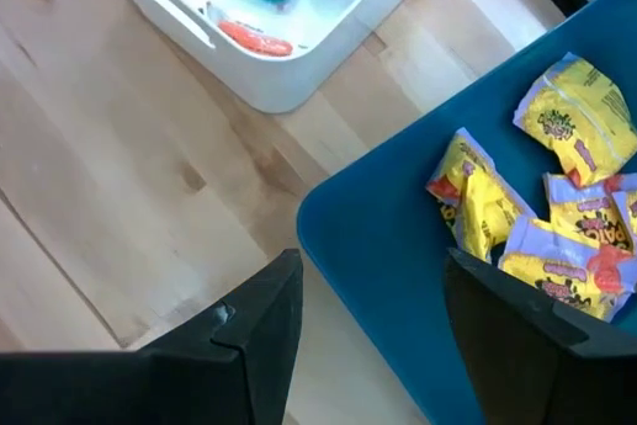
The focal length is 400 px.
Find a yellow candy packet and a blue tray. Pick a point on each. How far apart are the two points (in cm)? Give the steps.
Yellow candy packet: at (479, 202), depth ≈ 21.5 cm
Blue tray: at (373, 234), depth ≈ 24.0 cm
Difference across the image ≈ 5.8 cm
Depth difference = 24.0 − 21.5 = 2.5 cm
Straight-line distance = √(difference across the image² + depth difference²) = √(5.8² + 2.5²) = 6.3 cm
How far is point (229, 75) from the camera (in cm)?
21.5
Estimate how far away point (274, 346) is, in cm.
7.2
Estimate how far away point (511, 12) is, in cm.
28.6
